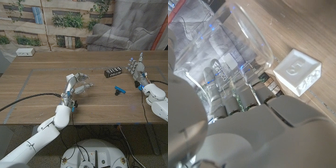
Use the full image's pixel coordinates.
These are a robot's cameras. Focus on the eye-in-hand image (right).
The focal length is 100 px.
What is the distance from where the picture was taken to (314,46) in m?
0.166

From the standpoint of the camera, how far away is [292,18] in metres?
0.151

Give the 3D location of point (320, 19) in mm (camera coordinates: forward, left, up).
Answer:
(123, -68, 61)

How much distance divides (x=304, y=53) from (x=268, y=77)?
1.400ft

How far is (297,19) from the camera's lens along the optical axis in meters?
0.145

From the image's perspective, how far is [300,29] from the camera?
0.518 ft

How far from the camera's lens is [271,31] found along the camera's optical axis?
227 mm

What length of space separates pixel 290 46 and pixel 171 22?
2.696 ft

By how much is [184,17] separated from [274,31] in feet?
2.339

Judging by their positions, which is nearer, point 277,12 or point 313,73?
point 277,12

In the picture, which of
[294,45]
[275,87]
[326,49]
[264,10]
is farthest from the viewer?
[275,87]

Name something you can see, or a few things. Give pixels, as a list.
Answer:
- beaker (226, 60)

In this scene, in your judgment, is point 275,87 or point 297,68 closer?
point 297,68

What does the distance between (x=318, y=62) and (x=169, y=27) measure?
0.877 metres

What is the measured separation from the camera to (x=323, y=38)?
5.57 inches

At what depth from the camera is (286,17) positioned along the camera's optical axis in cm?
15.7

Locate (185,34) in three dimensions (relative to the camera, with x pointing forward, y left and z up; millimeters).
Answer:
(634, 447, 303)

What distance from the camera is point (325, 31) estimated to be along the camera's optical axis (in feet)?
0.433
